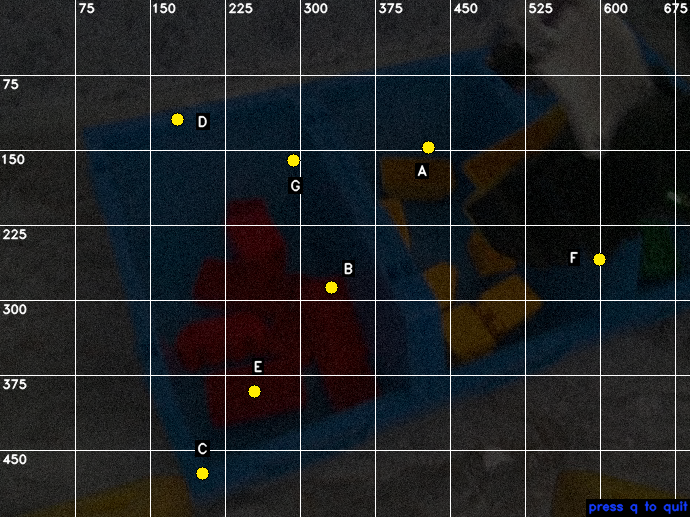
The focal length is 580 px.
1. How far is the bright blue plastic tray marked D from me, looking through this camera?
39.4cm
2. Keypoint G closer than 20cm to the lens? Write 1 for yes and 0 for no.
0
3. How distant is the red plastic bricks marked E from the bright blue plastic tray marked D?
19.0cm
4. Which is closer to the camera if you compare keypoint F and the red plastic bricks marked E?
Keypoint F
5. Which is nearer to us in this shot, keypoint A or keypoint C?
Keypoint C
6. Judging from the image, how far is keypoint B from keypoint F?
18.0cm
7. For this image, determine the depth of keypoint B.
40.1cm
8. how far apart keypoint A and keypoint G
13.0cm
